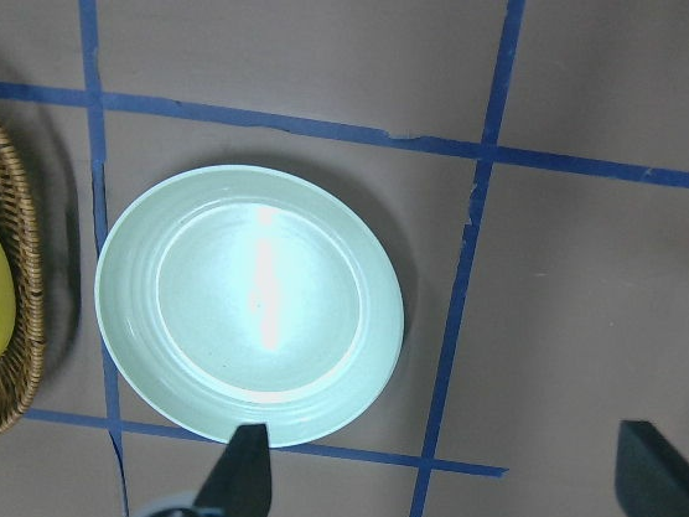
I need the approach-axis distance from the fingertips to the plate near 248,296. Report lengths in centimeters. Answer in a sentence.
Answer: For the fingertips to be even with the plate near 248,296, the arm must advance 22.7 centimeters.
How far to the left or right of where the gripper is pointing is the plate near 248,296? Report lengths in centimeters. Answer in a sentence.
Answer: Lining my fingers up with the plate near 248,296 takes a sideways move of 11.7 centimeters left.
